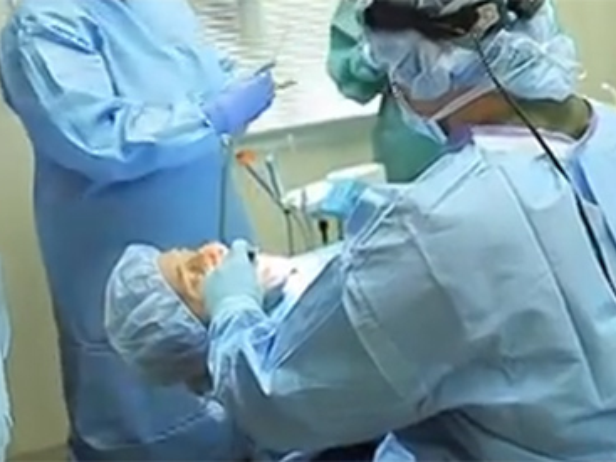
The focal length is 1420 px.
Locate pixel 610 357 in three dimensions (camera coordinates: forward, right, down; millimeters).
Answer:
(1445, 312, 131)

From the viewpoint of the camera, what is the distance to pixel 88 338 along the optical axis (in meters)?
2.49

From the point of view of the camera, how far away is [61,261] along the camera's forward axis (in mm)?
2475

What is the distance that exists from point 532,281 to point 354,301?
18 cm

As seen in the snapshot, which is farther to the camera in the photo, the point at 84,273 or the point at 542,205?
the point at 84,273

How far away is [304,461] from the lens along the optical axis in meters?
1.62

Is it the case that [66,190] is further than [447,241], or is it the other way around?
[66,190]

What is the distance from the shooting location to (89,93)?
2291mm

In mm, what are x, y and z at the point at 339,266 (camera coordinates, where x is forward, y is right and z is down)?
(1443, 33, 36)

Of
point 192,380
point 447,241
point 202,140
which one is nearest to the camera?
point 447,241

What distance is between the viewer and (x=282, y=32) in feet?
10.6

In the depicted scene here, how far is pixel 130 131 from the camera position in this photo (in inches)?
90.0

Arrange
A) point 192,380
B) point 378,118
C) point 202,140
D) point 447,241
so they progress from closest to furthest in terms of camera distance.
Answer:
1. point 447,241
2. point 192,380
3. point 202,140
4. point 378,118

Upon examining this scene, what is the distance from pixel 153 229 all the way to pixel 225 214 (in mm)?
179

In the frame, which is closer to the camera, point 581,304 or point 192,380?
point 581,304

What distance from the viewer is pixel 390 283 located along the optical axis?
1391 mm

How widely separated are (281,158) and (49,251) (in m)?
0.86

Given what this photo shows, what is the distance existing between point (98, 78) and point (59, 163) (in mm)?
158

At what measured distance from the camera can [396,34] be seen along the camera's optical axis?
151 centimetres

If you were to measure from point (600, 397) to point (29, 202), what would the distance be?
1880 mm

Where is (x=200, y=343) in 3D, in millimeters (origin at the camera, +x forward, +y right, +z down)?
(1652, -123, 130)

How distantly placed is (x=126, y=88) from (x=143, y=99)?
3 cm

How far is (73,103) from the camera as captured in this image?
7.47 feet
